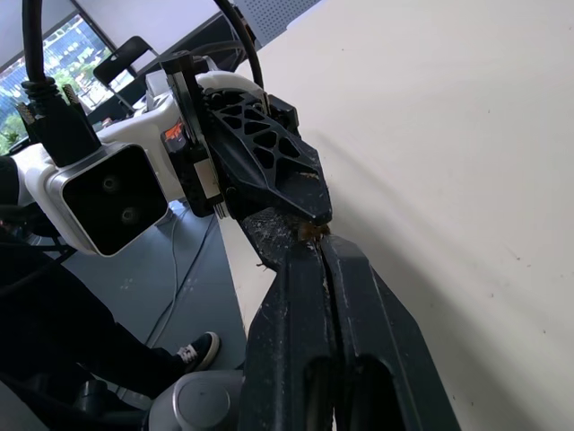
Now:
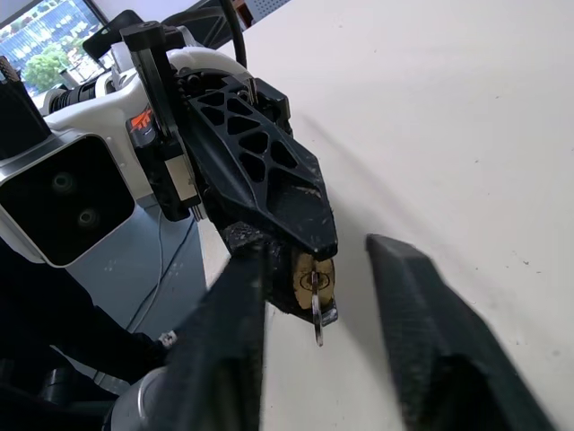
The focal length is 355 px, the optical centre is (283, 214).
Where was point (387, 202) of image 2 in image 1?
[396, 207]
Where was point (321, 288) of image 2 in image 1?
moved
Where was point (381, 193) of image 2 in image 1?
[390, 199]
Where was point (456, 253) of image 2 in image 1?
[460, 249]
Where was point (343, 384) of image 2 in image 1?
hidden
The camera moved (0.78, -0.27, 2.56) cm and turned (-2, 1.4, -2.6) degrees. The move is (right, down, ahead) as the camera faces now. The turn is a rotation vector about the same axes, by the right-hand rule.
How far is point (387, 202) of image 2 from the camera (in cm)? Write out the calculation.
In image 1: (396, 207)
Lens distortion: small
Without the rotation = (396, 207) rotated by (2, -1.4, 2.6) degrees = (387, 200)
Parallax in y = 200 - 202 = -2 px, too small to triangulate
Estimated depth: about 22.3 cm
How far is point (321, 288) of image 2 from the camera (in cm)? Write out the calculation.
In image 1: it moved, so can't triangulate
Estimated depth: about 9.6 cm
